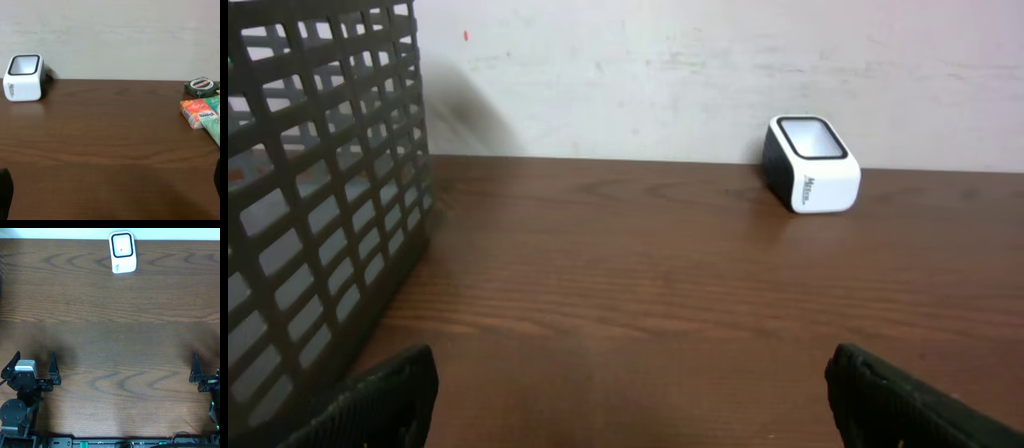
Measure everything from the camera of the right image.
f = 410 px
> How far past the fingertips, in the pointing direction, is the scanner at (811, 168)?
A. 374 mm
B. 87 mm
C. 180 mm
A. 374 mm
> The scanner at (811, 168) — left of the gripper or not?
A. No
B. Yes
A. No
